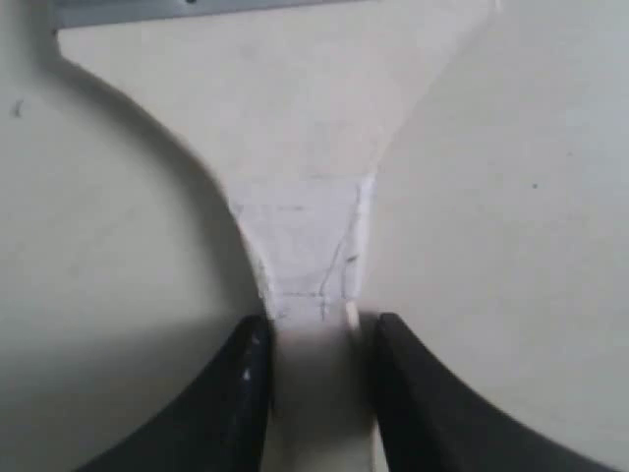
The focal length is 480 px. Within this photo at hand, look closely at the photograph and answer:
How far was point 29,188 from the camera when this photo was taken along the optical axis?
0.12 m

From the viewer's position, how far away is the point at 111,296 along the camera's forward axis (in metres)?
0.12

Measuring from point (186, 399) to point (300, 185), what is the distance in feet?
0.17

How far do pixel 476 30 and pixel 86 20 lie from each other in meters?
0.09

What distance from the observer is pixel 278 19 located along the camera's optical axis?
10.7 centimetres

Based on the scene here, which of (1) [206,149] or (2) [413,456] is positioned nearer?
(2) [413,456]

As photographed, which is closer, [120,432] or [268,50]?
[268,50]

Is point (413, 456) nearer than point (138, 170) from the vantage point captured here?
Yes

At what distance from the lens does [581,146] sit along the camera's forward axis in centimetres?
11.9

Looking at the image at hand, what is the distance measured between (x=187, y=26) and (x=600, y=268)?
4.57 inches

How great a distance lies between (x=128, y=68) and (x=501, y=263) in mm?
100

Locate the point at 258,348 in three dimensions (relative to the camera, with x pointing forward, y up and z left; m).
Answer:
(0.102, -0.027, 0.011)

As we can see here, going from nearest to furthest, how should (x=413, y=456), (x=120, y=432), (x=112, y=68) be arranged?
(x=413, y=456), (x=112, y=68), (x=120, y=432)

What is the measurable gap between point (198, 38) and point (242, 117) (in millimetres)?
19

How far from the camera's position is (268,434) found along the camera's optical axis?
12.2 cm

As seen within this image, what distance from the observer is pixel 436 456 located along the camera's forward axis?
0.07 meters

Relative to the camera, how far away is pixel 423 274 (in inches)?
4.87

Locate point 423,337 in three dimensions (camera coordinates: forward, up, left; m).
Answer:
(0.126, -0.031, -0.029)

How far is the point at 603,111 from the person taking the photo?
4.67 inches

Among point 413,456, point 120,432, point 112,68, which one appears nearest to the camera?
point 413,456

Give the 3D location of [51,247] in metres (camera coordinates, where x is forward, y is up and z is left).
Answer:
(0.121, -0.007, 0.065)

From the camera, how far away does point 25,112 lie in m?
0.12
